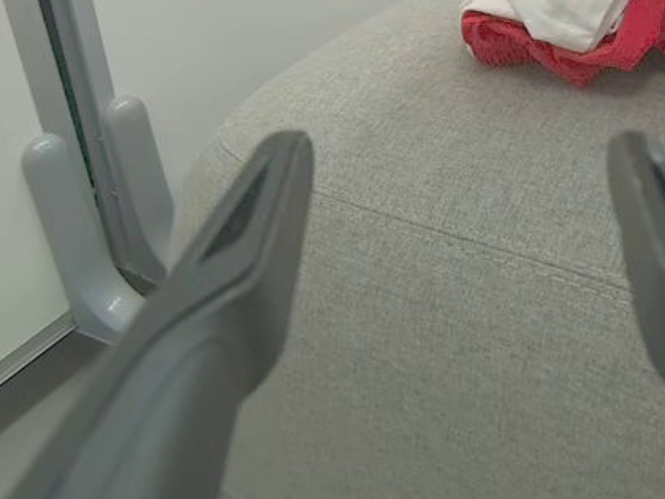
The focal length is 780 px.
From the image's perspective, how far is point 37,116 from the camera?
0.657 metres

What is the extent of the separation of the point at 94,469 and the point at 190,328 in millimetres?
14

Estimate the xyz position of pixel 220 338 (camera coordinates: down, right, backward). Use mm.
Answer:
(8, -10, -80)

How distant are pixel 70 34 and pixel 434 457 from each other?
475mm

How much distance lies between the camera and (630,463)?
0.288 m

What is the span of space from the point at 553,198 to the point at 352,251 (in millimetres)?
95

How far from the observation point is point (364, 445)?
15.24 inches

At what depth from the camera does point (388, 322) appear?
0.347 m

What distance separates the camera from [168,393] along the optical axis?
0.242 feet

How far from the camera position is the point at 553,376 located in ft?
0.982

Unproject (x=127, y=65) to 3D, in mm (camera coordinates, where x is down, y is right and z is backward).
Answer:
(-162, -177, -702)

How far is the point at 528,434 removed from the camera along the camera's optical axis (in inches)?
12.39

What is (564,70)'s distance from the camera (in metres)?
0.354

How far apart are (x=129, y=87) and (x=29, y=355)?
23.9 cm

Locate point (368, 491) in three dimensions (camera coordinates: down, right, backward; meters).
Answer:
(0.116, 0.020, -0.405)

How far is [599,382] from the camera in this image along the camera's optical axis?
288mm

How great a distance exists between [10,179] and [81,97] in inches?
3.53
